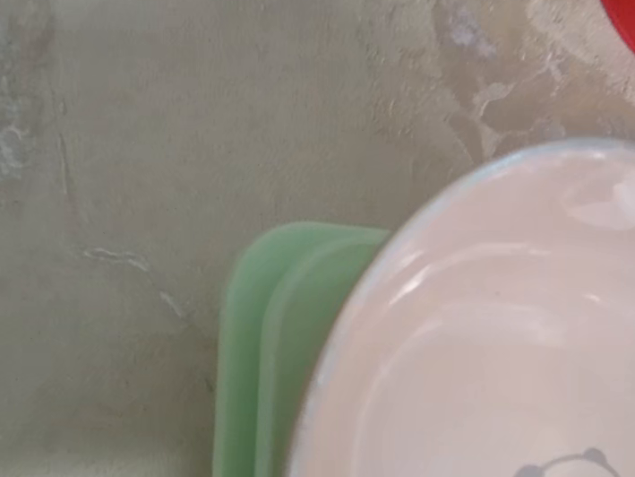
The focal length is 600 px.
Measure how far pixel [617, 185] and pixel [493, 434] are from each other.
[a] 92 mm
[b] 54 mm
[b] 54 mm
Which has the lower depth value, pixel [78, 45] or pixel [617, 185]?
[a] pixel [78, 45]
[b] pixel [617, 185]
[b] pixel [617, 185]
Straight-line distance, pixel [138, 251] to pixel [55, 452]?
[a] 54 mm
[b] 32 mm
[a] 54 mm
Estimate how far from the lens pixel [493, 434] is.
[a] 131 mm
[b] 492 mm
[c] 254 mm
[a] 131 mm
